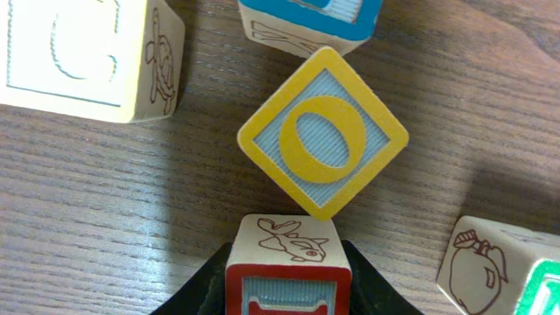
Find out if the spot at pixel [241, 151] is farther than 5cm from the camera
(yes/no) yes
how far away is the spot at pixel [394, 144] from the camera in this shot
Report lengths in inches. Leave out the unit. 2.6
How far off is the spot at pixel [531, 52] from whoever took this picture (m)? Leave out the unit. 0.095
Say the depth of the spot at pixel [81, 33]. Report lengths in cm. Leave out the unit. 5.6
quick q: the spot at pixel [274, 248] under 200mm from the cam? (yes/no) yes
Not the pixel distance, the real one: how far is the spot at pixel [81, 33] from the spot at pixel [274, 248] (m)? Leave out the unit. 0.065
